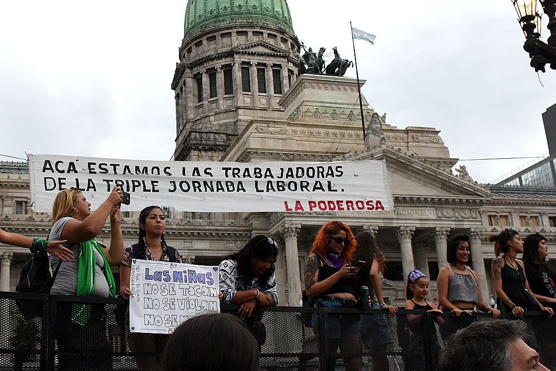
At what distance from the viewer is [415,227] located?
47140mm

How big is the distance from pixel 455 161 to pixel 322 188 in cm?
4423

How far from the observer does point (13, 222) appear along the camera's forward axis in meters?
44.7

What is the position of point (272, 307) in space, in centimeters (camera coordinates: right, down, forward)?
(-6, 113, 709)

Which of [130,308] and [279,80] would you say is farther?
[279,80]

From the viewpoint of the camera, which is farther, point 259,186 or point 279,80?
point 279,80

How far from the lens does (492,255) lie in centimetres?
5554

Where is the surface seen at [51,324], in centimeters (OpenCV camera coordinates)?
(-187, 115, 611)

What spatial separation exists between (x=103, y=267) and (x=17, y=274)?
135ft

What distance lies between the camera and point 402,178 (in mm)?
47923

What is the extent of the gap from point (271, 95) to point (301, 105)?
50.4 feet

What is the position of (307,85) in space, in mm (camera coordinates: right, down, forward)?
(2153, -7304, 55678)

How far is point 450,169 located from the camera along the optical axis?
52.0m

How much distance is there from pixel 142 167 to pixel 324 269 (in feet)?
10.6

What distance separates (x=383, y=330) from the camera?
7.64 metres

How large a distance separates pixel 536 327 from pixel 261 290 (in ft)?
10.9

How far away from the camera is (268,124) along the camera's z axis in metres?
49.7

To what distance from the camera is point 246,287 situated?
7268 millimetres

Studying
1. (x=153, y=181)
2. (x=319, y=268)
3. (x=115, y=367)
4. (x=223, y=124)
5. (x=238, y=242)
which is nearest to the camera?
(x=115, y=367)

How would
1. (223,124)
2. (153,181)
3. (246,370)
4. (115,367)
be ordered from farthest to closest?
(223,124) > (153,181) > (115,367) > (246,370)

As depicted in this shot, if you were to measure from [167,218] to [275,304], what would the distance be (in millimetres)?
42948

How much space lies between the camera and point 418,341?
7.89 metres

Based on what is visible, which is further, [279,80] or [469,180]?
[279,80]
